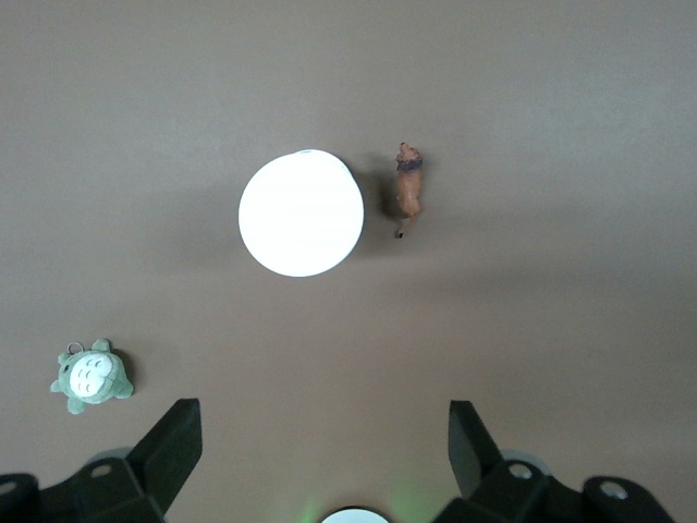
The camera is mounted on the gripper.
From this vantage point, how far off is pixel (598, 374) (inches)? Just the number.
25.9
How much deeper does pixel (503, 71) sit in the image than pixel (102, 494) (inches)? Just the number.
18.5
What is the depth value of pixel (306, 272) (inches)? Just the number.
15.3
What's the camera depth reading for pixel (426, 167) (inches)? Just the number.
23.4
